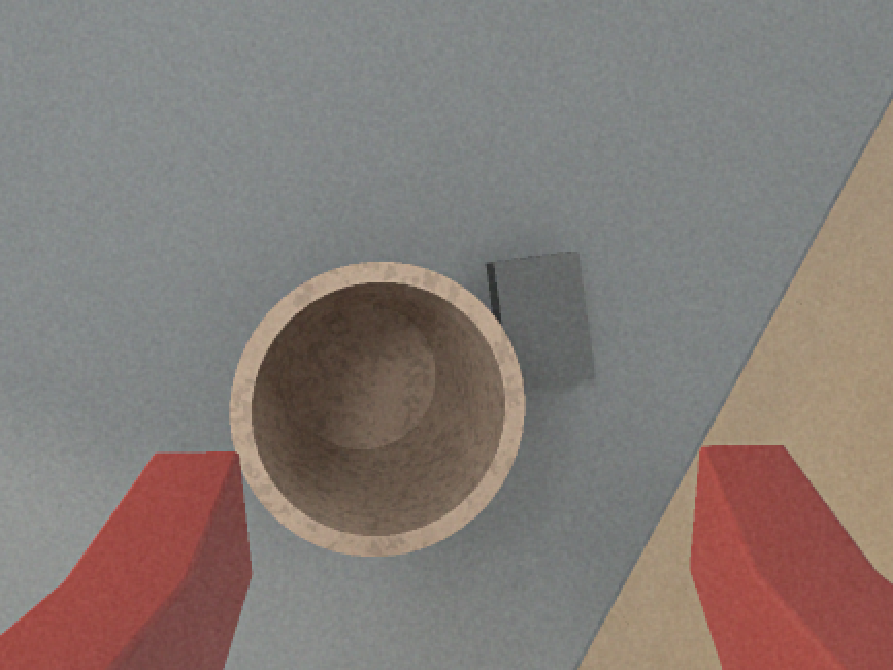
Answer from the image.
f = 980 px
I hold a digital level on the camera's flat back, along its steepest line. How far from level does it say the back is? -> 9 degrees.
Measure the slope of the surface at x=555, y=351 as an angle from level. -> 0 degrees.
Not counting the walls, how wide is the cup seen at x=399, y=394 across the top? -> 0.043 m.
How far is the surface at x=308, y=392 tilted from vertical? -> 90 degrees.
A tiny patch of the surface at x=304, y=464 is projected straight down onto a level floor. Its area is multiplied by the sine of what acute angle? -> 7 degrees.
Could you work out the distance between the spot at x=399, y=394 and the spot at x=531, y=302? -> 0.036 m.
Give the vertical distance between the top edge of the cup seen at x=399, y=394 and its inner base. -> 0.051 m.
